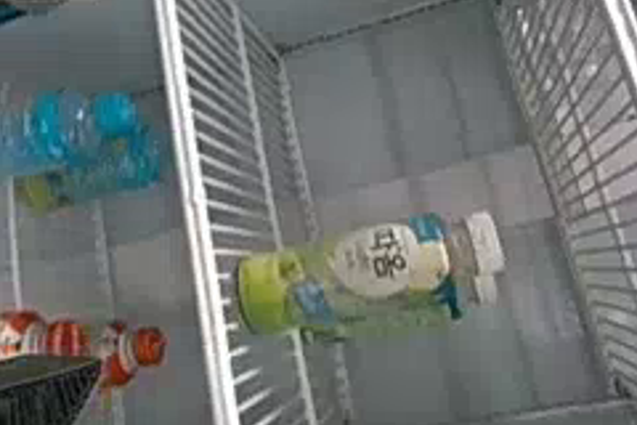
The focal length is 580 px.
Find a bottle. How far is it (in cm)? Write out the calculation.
Location: (9, 144)
Endpoints: (11, 112), (25, 174)
Apparent size = sqrt((25 - 11)^2 + (174 - 112)^2) = 64 px
Actual size: about 5.2 cm
Distance = focal length * actual size / apparent size = 580 * 5.2 / 64 = 47.1 cm
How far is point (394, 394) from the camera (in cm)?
65.1
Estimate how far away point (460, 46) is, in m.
0.701
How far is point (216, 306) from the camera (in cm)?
35.8
